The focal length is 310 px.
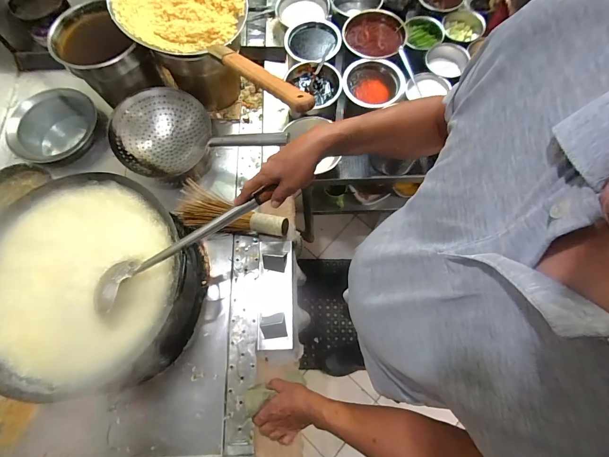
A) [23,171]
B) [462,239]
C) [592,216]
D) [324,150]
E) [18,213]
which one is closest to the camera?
[592,216]

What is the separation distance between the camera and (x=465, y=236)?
0.258 m

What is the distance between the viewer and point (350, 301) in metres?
0.508

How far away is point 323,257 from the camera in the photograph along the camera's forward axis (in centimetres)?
150.9

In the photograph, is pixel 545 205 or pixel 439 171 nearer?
pixel 545 205

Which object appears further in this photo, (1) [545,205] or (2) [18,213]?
(2) [18,213]

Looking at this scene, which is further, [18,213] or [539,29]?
[18,213]

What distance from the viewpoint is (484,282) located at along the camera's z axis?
0.771 feet

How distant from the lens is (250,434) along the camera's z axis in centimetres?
67.3

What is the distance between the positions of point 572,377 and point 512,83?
0.689ft

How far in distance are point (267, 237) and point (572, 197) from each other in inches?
25.70

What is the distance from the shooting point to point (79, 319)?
23.50 inches

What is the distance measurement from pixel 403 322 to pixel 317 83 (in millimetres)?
720

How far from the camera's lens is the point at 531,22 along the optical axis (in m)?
0.237

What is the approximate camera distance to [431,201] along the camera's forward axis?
317 mm

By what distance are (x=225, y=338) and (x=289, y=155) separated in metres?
0.499

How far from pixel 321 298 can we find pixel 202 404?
2.657 feet

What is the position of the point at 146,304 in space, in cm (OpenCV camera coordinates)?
(-31.0, 14.9, 60.5)

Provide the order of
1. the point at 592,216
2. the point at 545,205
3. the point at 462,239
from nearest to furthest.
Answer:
1. the point at 592,216
2. the point at 545,205
3. the point at 462,239

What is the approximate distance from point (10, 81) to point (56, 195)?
24.25 inches

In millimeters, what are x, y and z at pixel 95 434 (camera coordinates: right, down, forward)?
(-451, 444, 663)

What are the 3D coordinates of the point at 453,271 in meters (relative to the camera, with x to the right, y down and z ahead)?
(0.130, 0.037, 0.267)

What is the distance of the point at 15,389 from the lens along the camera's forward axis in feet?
1.838
